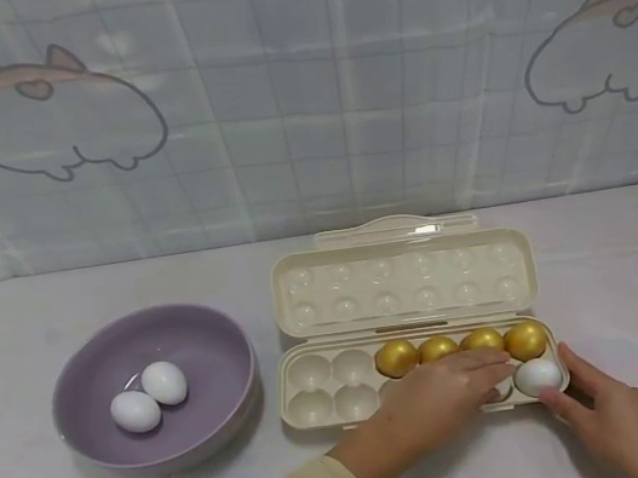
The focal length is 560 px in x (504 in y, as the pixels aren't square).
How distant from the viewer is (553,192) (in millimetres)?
784

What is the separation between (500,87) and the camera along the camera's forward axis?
2.106ft

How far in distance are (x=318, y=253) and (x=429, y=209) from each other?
222 mm

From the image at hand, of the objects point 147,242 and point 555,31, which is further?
point 147,242

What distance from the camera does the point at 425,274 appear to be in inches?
25.60

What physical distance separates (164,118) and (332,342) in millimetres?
329

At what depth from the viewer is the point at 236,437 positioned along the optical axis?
23.18 inches

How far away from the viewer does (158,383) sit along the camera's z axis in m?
0.62

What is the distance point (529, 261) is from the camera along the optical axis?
624mm

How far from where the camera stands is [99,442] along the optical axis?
605 millimetres

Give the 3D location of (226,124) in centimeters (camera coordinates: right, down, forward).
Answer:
(-10.1, -14.1, 66.4)

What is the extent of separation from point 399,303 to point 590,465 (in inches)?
10.75

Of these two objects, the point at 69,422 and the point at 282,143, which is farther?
the point at 282,143

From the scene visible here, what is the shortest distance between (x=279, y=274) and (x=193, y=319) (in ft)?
0.36

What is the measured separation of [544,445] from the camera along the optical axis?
0.53m

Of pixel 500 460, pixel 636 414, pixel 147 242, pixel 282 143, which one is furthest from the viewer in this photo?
pixel 147 242

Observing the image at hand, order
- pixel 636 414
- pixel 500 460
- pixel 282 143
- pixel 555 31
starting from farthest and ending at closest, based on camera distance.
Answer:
pixel 282 143 → pixel 555 31 → pixel 500 460 → pixel 636 414

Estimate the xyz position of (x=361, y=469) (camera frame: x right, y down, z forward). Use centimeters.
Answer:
(3.5, 21.4, 45.3)

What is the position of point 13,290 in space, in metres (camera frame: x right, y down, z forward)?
(-0.430, 0.084, 0.851)

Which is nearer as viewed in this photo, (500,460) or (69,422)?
(500,460)

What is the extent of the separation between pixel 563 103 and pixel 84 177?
0.58m

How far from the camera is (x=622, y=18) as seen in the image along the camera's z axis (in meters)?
0.58

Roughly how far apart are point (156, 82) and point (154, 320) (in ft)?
0.91
